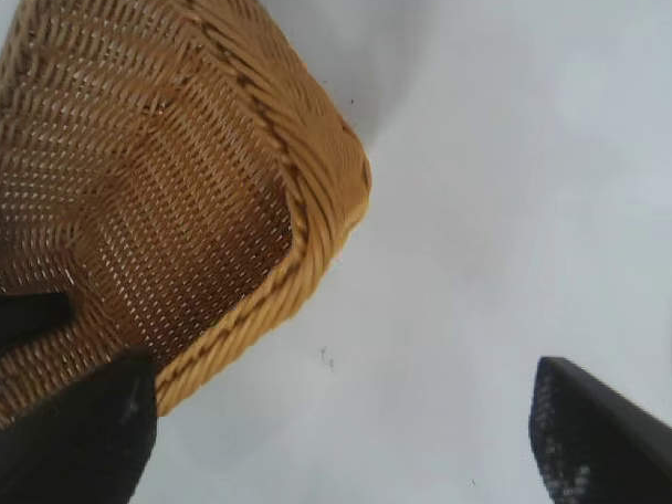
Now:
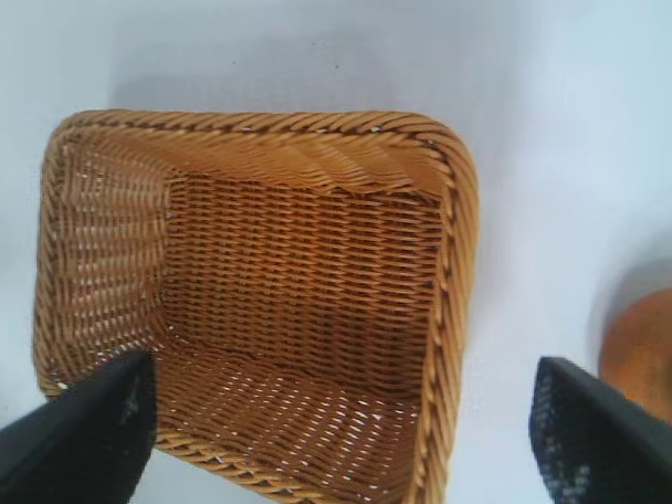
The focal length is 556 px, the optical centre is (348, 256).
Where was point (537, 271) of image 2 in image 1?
[600, 295]
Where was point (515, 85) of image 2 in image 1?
[543, 91]
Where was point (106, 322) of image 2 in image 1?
hidden
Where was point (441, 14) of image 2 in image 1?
[450, 29]
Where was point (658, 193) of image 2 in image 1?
out of view
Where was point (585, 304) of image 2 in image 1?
[662, 328]
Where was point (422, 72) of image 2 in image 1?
[439, 93]
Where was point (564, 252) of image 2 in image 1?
[628, 270]
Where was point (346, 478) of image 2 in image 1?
out of view
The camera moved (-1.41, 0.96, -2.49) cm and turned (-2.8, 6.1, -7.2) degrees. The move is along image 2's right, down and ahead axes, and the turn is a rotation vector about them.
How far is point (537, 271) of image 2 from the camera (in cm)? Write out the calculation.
In image 1: (600, 295)
Lens distortion: small
Without the rotation = (600, 295) rotated by (2.8, -6.1, 7.2) degrees = (526, 293)
Shift in y = 293 - 271 = 22 px
Pixels from centre = 293 - 256 = 37 px
Depth = (focal length * move down - pixels from centre * move ahead) / shift = (556 * 0.96 - 37 * (-2.49)) / 22 = (533.76 - (-92.13)) / 22 = 625.89 / 22 = 28.4 cm
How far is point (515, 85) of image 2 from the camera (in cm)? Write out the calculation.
In image 1: (543, 91)
Lens distortion: small
Without the rotation = (543, 91) rotated by (2.8, -6.1, 7.2) degrees = (501, 89)
Shift in x = 501 - 515 = -14 px
Pixels from centre = 501 - 348 = 153 px
Depth = (focal length * move right - pixels from centre * move ahead) / shift = (556 * (-1.41) - 153 * (-2.49)) / (-14) = (-783.96 - (-380.97)) / (-14) = -402.99 / (-14) = 28.8 cm
